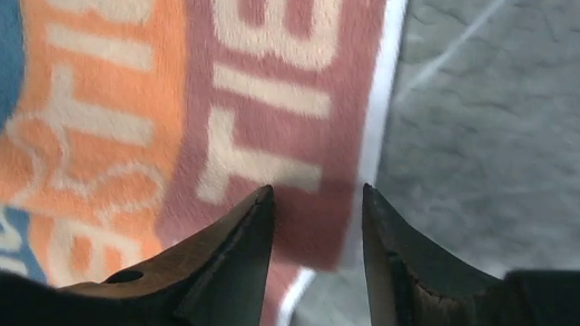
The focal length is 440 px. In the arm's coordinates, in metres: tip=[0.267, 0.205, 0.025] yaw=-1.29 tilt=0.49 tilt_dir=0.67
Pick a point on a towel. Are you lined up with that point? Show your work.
Towel: pixel (183, 40)
Going straight down, the gripper lands at: (323, 181)
Gap right in the picture ≈ -0.047 m
Gap up in the picture ≈ 0.050 m
Picture right, in the arm's axes = (cos(yaw), sin(yaw)) = (cos(-1.29), sin(-1.29)) = (0.277, -0.961)
Picture up, in the arm's axes = (-sin(yaw), cos(yaw)) = (0.961, 0.277)
Move = gap right * picture right + gap up * picture up = -0.047 * (0.277, -0.961) + 0.050 * (0.961, 0.277) = (0.035, 0.059) m
Target = tip + move = (0.267, 0.205) + (0.035, 0.059) = (0.302, 0.264) m
Length of the move = sqrt(0.035^2 + 0.059^2) = 0.069 m
Lined up (within 0.02 m)? 0.069 >= 0.02, so no
